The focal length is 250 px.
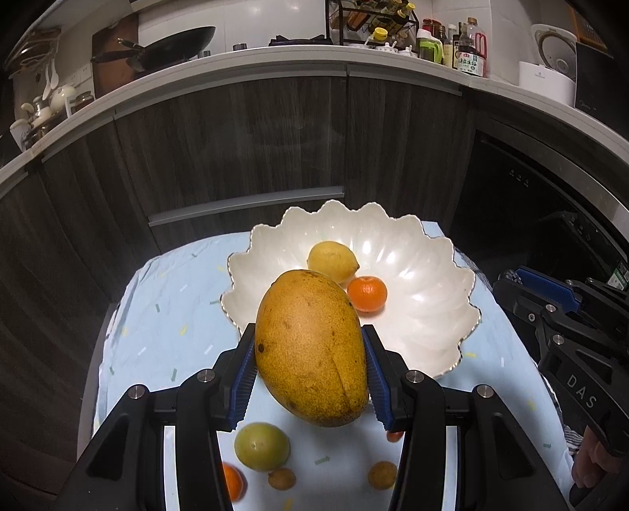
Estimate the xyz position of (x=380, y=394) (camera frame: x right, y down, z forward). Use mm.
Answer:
(24, 48, 74)

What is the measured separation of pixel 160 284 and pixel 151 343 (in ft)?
0.356

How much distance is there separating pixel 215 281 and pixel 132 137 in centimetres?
47.6

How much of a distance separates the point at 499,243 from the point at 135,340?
849 mm

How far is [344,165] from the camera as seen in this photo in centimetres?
62.9

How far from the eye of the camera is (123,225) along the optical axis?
1.919ft

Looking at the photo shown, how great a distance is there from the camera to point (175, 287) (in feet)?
1.056

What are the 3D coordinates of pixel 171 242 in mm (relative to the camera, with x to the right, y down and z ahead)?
(-442, -45, 666)

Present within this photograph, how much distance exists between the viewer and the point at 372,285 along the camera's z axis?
0.880 ft

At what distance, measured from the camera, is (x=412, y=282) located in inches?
12.36

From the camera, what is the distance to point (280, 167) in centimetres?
60.0

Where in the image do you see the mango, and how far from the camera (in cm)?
(313,349), 8.8 cm

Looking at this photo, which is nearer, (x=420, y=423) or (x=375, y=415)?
(x=420, y=423)

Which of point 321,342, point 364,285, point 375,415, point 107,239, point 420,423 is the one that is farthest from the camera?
point 107,239

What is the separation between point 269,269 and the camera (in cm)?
31.4

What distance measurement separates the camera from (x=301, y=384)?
0.083 metres

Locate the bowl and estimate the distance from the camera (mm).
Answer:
(440, 315), 257 mm

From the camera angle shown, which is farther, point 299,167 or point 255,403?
point 299,167

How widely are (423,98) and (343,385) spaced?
70.6 centimetres
